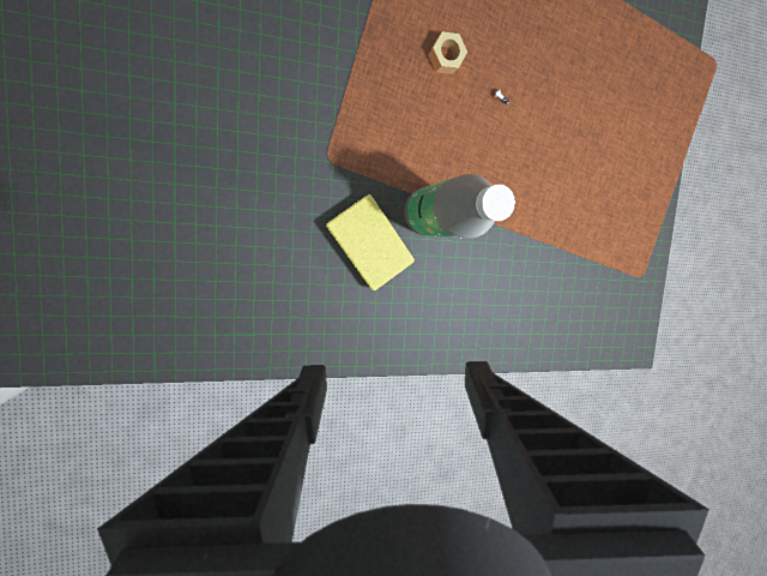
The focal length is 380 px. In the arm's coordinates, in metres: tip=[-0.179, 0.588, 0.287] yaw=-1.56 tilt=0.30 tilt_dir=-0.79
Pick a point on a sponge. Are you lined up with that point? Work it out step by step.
Sponge: at (369, 243)
Where the gripper would land: (326, 273)
Gap right in the picture ≈ 0.051 m
Gap up in the picture ≈ 0.038 m
Picture right, in the arm's axes = (cos(yaw), sin(yaw)) = (cos(-1.56), sin(-1.56)) = (0.011, -1.000)
Picture up, in the arm's axes = (-sin(yaw), cos(yaw)) = (1.000, 0.011)
Move = gap right * picture right + gap up * picture up = 0.051 * (0.011, -1.000) + 0.038 * (1.000, 0.011) = (0.039, -0.051) m
Target = tip + move = (-0.179, 0.588) + (0.039, -0.051) = (-0.140, 0.537) m
Length of the move = sqrt(0.039^2 + (-0.051)^2) = 0.064 m
Lined up (within 0.02 m)? 0.064 >= 0.02, so no
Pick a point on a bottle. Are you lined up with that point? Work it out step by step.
Bottle: at (458, 207)
Where the gripper would land: (326, 273)
Gap right in the picture ≈ 0.113 m
Gap up in the picture ≈ 0.075 m
Picture right, in the arm's axes = (cos(yaw), sin(yaw)) = (cos(-1.56), sin(-1.56)) = (0.011, -1.000)
Picture up, in the arm's axes = (-sin(yaw), cos(yaw)) = (1.000, 0.011)
Move = gap right * picture right + gap up * picture up = 0.113 * (0.011, -1.000) + 0.075 * (1.000, 0.011) = (0.076, -0.112) m
Target = tip + move = (-0.179, 0.588) + (0.076, -0.112) = (-0.103, 0.476) m
Length of the move = sqrt(0.076^2 + (-0.112)^2) = 0.135 m
Lined up (within 0.02 m)? 0.135 >= 0.02, so no
